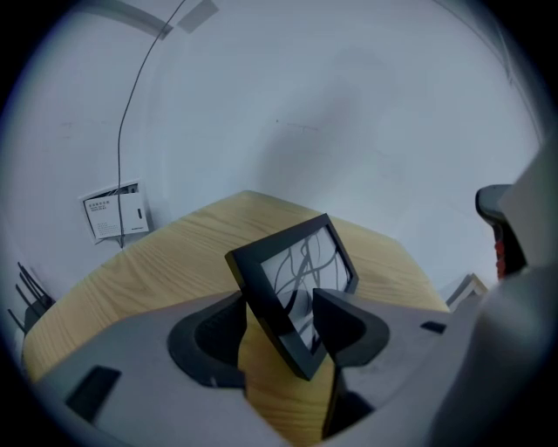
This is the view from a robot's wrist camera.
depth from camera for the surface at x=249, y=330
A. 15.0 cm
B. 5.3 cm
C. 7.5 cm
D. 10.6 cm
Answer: D
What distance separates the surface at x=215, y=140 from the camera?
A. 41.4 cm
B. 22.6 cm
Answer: A
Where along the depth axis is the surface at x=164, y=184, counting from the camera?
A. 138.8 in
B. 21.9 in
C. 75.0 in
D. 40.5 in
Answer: B
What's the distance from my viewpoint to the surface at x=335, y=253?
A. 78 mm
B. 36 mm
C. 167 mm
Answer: C
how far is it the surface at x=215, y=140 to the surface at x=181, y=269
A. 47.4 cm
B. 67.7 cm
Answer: A
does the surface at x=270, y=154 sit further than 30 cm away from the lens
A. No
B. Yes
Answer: B
